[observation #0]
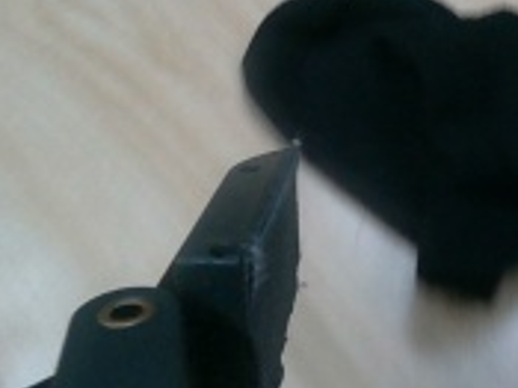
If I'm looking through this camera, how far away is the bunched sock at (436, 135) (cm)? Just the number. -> 17.8
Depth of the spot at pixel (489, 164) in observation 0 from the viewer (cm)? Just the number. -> 16.9
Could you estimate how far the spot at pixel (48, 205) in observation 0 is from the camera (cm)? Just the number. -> 22.0
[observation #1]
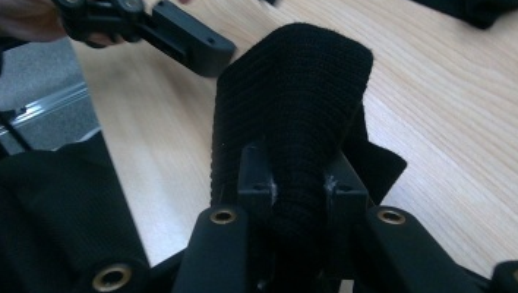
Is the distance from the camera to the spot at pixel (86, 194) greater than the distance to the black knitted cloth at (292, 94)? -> yes
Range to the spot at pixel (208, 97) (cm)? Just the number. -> 24.4
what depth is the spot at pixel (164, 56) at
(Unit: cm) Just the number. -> 27.9
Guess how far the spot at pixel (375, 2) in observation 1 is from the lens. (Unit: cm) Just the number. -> 28.0
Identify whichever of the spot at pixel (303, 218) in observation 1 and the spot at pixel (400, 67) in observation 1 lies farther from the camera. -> spot at pixel (400, 67) in observation 1
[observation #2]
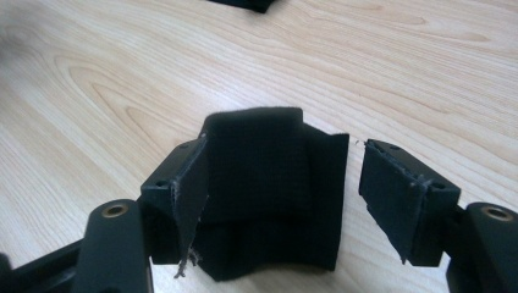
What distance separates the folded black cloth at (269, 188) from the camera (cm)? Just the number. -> 14.5
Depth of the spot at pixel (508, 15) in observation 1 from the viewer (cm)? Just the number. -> 24.7
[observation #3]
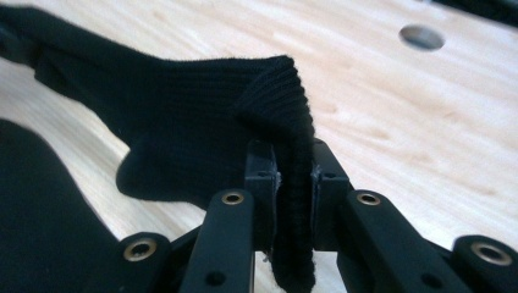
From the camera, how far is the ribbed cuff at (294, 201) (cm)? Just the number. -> 8.3
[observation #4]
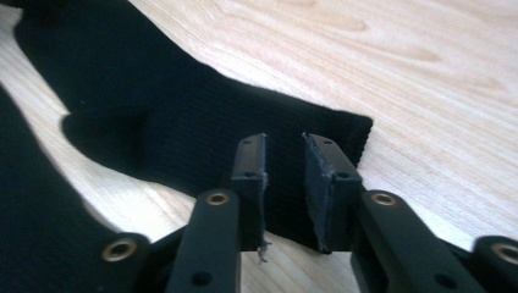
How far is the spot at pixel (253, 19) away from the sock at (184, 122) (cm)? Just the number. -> 9.8
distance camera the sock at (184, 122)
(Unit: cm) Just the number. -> 14.1
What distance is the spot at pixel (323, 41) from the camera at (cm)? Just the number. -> 17.7
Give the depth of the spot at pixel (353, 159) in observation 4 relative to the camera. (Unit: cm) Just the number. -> 12.5
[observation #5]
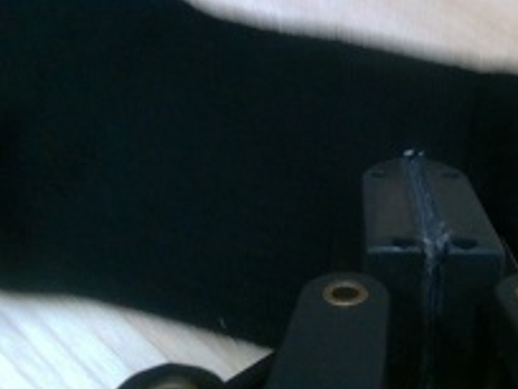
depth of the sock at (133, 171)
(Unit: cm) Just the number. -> 10.8
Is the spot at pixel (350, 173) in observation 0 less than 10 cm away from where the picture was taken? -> no
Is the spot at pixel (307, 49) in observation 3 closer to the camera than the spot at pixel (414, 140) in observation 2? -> no
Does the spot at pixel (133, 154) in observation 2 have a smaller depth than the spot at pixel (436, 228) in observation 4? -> no
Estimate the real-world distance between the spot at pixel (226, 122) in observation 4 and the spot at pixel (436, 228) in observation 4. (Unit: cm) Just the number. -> 11.2
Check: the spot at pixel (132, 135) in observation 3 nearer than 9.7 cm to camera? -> no
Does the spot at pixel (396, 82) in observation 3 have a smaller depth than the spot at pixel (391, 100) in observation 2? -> no
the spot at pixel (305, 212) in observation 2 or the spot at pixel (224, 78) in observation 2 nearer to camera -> spot at pixel (305, 212) in observation 2
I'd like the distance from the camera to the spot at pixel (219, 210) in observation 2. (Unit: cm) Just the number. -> 14.3
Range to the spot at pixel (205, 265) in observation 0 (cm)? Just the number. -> 7.4
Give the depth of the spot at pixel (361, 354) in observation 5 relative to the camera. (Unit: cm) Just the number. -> 6.1
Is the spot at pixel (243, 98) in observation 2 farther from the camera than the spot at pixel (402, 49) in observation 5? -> yes
